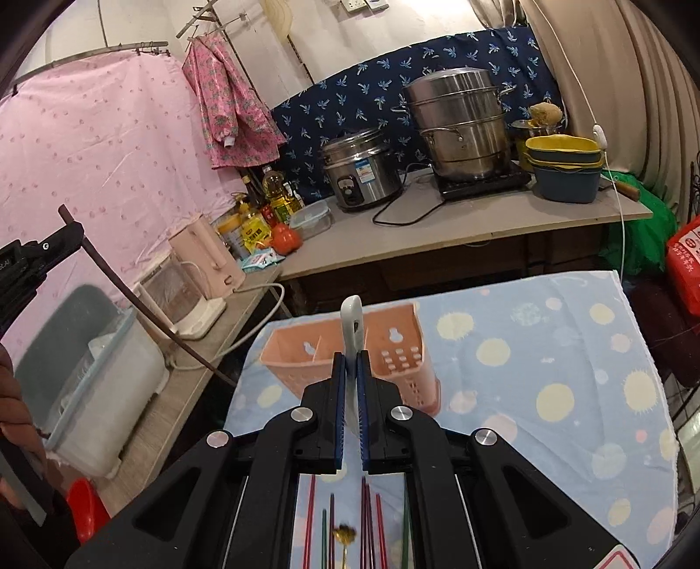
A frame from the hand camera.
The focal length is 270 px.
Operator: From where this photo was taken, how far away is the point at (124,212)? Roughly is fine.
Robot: around 618 millimetres
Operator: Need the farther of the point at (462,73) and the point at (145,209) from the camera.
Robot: the point at (145,209)
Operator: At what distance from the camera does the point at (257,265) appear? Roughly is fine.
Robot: around 799 millimetres
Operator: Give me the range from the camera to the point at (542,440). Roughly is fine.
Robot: around 217 millimetres
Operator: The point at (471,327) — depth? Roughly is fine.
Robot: around 397 millimetres
